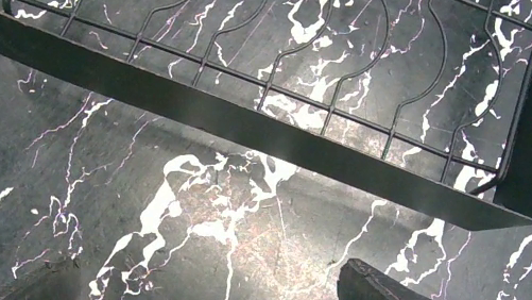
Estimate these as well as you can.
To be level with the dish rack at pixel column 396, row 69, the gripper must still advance 16.0 centimeters.
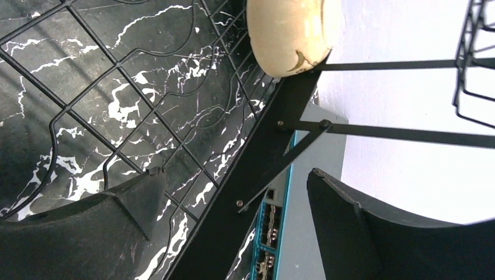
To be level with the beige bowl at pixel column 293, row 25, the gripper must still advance 14.6 centimeters.
